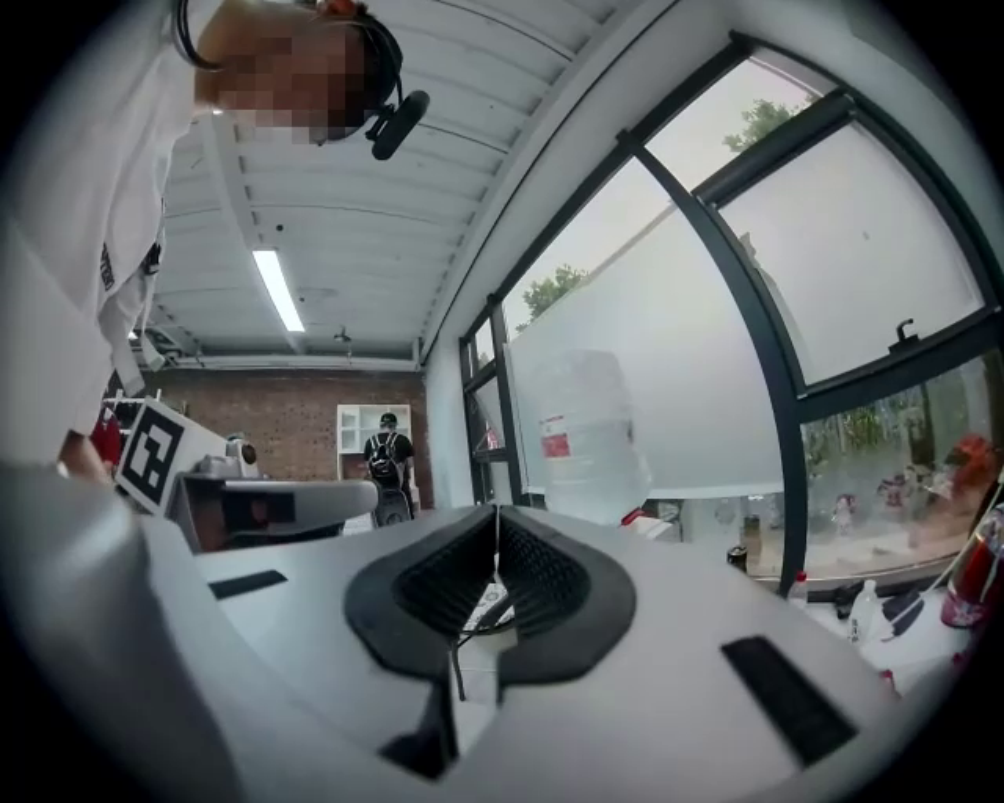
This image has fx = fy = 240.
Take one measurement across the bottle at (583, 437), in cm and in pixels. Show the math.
Physical size ≈ 22.3 cm
Endpoints: (542, 441), (633, 434)
Size in pixels = sqrt((633 - 542)^2 + (441 - 434)^2) = 91 px
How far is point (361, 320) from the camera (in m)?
2.726
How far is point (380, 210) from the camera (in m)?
1.409
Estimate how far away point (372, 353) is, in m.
3.412
